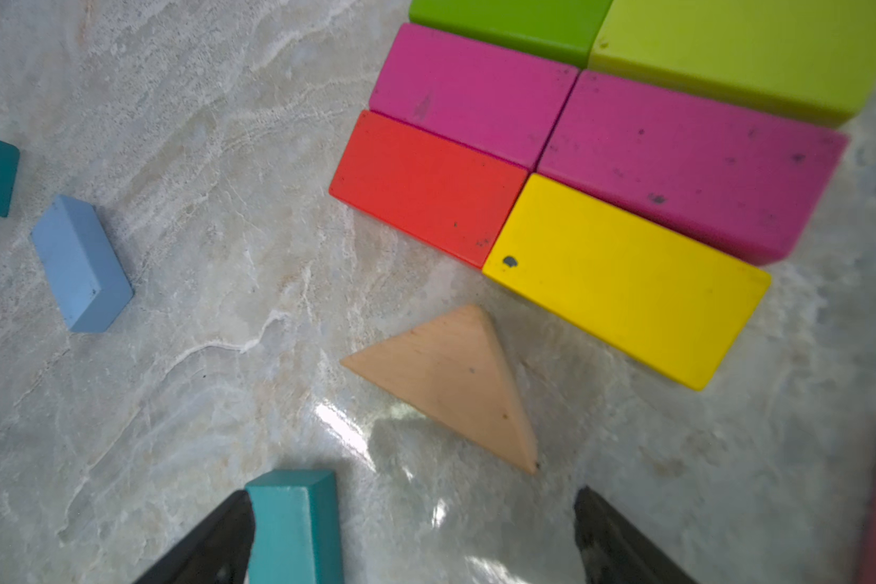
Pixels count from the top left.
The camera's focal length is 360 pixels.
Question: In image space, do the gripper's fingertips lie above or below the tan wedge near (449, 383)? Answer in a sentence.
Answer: In the photo, the gripper's fingertips are below the tan wedge near (449, 383).

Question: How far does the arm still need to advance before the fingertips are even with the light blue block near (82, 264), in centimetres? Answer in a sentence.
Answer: Measured along the approach axis, the fingertips are short of the light blue block near (82, 264) by 9.1 cm.

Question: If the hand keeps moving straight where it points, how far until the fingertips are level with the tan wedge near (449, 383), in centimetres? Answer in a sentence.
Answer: The along-axis distance from the fingertips to the tan wedge near (449, 383) works out to 1.0 cm.

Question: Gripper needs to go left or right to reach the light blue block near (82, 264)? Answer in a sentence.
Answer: Horizontally, the light blue block near (82, 264) is offset from the gripper to the left.

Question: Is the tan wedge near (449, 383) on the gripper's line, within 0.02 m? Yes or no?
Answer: No

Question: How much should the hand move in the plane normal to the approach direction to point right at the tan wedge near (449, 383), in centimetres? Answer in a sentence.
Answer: The in-plane displacement from the gripper axis to the tan wedge near (449, 383) amounts to 0.7 cm to the right and 3.1 cm up.

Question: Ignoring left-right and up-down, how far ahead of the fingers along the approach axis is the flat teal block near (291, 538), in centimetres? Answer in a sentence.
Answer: The approach-axis offset between the TCP and the flat teal block near (291, 538) is 1.1 cm.

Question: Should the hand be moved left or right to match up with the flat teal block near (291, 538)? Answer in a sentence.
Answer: For alignment with the flat teal block near (291, 538), the direction of travel is left.

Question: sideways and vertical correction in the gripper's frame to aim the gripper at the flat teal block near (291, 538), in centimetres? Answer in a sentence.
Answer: The sideways and vertical offset from the gripper's axis to the flat teal block near (291, 538) is 4.3 cm to the left and 3.0 cm down.

